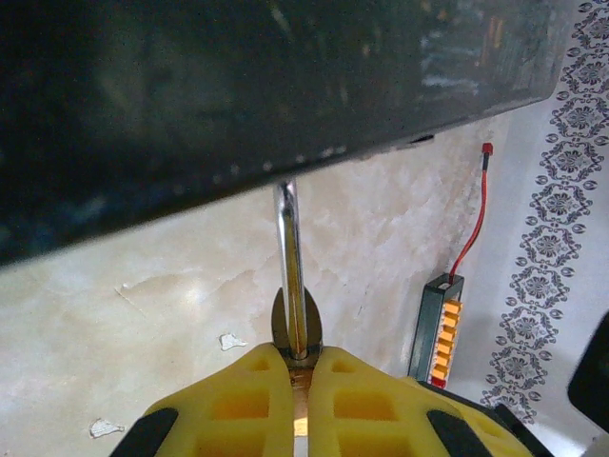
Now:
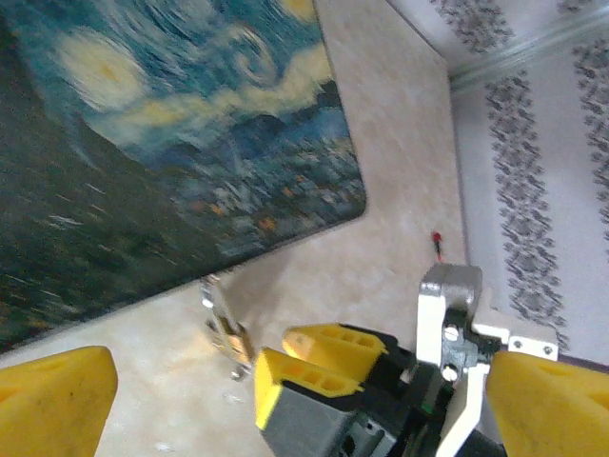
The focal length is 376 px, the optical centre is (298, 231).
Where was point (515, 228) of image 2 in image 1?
[558, 160]
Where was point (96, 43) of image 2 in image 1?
out of view
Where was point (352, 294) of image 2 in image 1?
[400, 201]
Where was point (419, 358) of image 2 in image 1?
moved
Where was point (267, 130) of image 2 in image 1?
out of view
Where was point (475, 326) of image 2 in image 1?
moved
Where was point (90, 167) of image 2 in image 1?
out of view
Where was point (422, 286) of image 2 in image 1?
moved
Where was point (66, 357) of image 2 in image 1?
on the gripper
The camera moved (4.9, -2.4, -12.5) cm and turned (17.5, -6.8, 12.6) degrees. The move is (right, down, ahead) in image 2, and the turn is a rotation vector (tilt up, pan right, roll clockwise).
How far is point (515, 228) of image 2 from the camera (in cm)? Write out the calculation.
Same point in image 1: (558, 160)
Lens distortion: small
Without the rotation = (558, 160) rotated by (-17.5, 6.8, -12.6) degrees = (608, 211)
Shift in x = 608 − 515 = 93 px
Pixels from centre = 608 − 298 = 310 px
Depth = (focal length × move right − pixels from centre × move ahead) / shift = (376 × 4.9 − 310 × (-12.5)) / 93 = (1842.4 − (-3875)) / 93 = 5717.4 / 93 = 61.5 cm
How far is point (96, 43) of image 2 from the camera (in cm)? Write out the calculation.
Same point in image 1: out of view, so can't triangulate
Depth ≈ 14.3 cm
